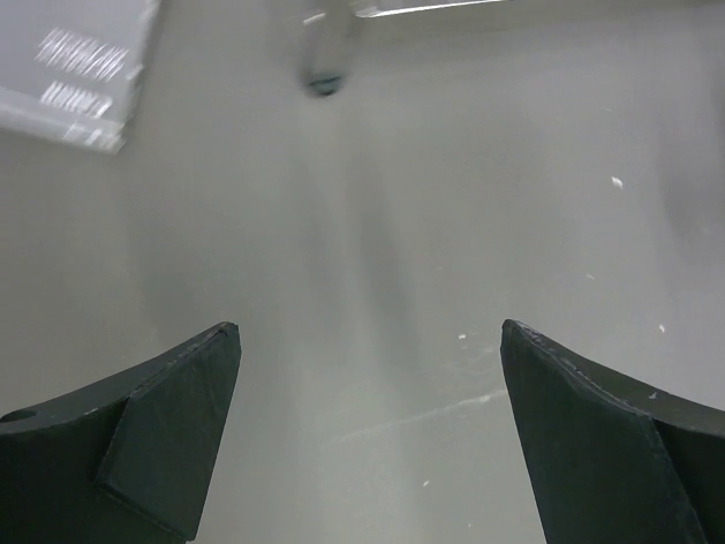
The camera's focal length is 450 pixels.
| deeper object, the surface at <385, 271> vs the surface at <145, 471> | surface at <385, 271> |
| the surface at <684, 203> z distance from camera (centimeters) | 31.7 |
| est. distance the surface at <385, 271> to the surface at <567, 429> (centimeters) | 18.6 |
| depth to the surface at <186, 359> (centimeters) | 10.7 |
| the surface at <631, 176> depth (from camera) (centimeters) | 31.1 |
